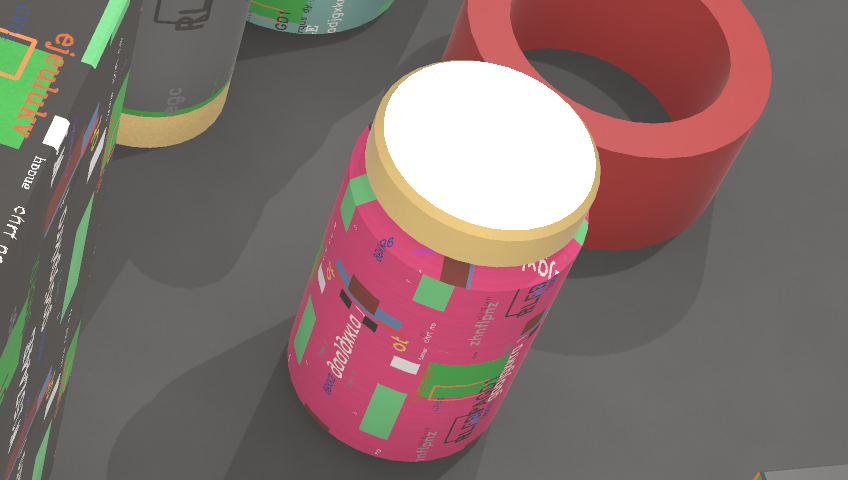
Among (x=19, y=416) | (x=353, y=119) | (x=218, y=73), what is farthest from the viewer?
(x=353, y=119)

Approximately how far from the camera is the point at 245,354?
57.7 centimetres

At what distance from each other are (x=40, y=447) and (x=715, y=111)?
25.2cm

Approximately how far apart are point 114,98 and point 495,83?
142 millimetres

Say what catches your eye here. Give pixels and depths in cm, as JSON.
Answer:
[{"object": "jar", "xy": [441, 258], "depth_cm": 49.4}]

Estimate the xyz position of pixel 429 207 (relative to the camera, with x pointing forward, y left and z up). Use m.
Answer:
(0.483, -0.001, 0.008)

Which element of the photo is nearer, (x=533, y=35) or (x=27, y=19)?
(x=27, y=19)

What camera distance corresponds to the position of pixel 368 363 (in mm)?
530

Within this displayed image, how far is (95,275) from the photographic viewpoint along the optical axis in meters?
0.581

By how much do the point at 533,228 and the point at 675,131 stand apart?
139 mm

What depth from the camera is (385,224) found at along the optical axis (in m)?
0.498

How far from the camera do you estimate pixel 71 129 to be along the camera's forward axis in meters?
0.352

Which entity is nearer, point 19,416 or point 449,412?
point 19,416

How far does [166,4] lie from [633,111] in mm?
190

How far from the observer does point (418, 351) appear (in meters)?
0.518

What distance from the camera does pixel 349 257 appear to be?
51.3cm

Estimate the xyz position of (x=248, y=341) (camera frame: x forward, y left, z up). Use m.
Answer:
(0.580, 0.053, -0.030)

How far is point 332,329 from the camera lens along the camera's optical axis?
1.752ft
